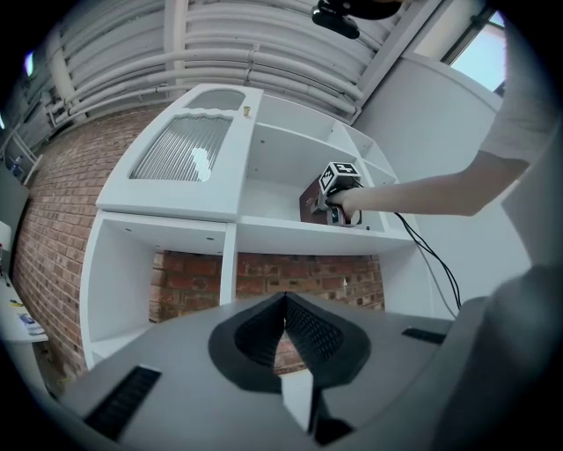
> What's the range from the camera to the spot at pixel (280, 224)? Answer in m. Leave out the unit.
0.226
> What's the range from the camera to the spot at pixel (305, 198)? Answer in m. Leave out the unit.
0.519
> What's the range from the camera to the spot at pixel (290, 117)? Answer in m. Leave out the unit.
0.548
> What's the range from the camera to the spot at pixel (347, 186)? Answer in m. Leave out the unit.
0.321
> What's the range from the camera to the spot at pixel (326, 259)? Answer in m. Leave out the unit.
0.575
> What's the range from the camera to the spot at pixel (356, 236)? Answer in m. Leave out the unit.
0.292
